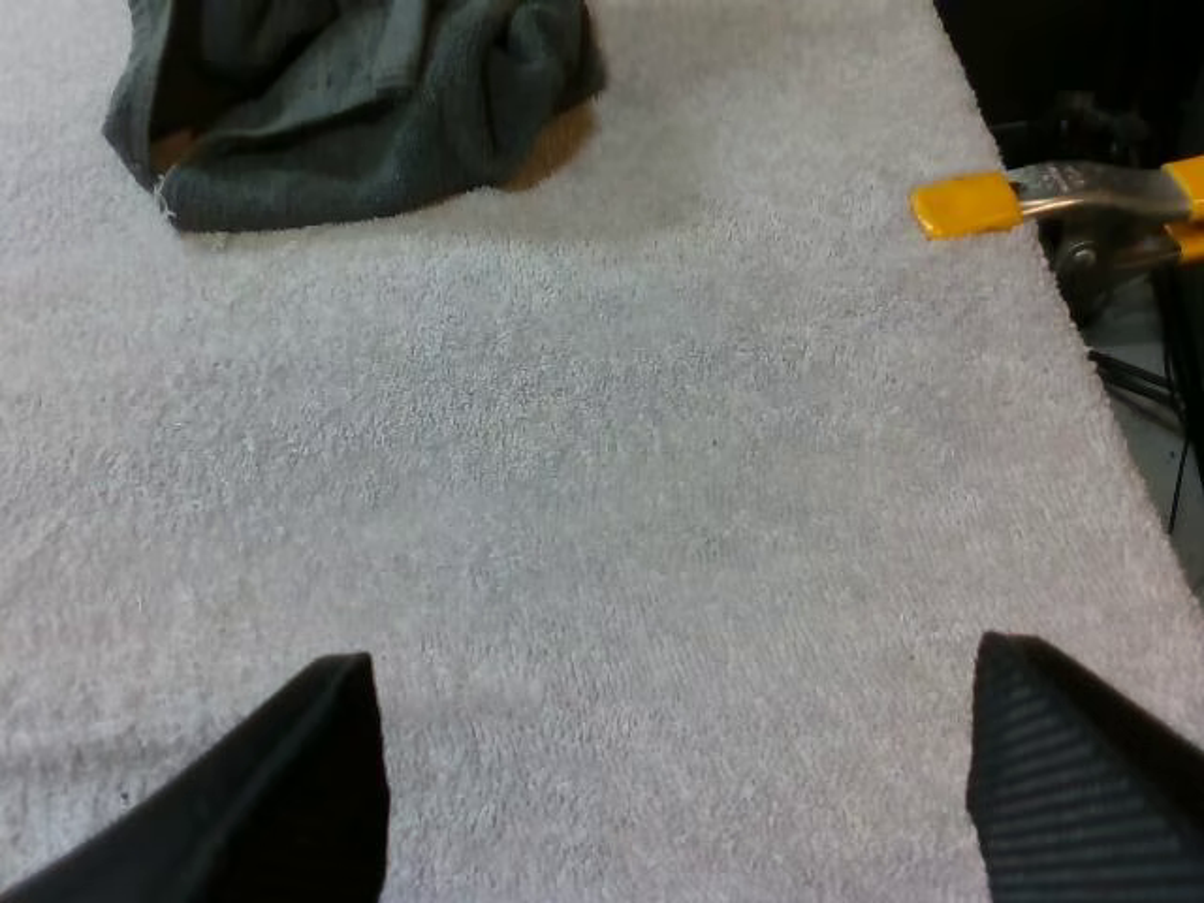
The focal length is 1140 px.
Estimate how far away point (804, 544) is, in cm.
32.5
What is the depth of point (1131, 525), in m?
0.32
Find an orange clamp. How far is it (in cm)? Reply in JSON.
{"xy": [1043, 198], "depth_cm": 39.5}
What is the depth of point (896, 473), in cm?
33.7
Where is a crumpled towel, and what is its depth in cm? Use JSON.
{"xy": [348, 95], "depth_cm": 41.7}
